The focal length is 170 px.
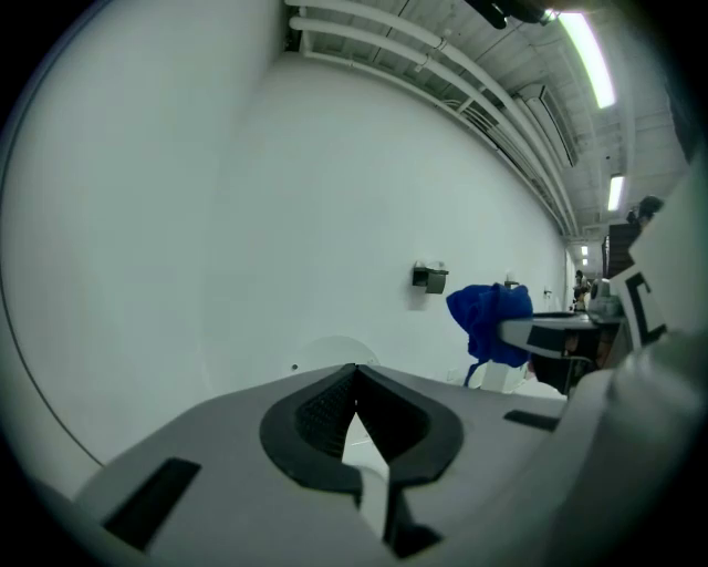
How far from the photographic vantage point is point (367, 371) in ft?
0.318

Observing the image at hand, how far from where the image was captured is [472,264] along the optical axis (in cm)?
107.7

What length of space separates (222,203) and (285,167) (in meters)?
0.338

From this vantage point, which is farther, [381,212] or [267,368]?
[381,212]

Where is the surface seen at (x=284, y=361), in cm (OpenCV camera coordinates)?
(-32.6, 37.0, 70.8)

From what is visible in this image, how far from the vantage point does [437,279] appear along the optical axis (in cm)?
84.1

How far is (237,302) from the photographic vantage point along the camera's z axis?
2.101 ft

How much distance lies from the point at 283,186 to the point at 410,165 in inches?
30.27

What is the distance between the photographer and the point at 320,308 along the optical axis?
0.755m

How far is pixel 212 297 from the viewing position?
60.4 centimetres

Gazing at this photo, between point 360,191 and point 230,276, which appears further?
point 360,191

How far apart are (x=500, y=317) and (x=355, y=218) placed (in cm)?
75.7

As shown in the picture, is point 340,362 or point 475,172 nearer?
point 340,362

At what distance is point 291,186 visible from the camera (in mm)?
693

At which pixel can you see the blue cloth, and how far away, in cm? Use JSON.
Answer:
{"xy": [489, 322], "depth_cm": 14.9}

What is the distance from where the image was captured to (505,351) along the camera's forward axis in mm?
138

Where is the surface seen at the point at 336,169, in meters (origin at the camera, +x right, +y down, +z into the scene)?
(-0.090, -0.575, 0.754)

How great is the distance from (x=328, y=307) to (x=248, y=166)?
782mm
